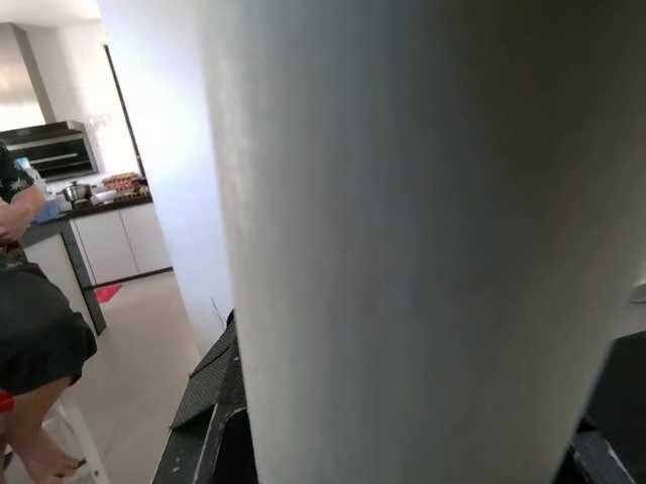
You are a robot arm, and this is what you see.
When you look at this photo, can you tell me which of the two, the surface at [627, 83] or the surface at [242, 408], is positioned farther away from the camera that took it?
surface at [242, 408]
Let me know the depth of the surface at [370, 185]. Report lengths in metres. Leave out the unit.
0.045
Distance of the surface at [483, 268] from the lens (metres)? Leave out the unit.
0.047
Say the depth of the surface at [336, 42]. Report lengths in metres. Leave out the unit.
0.042
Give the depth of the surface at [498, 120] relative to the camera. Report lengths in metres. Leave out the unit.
0.041
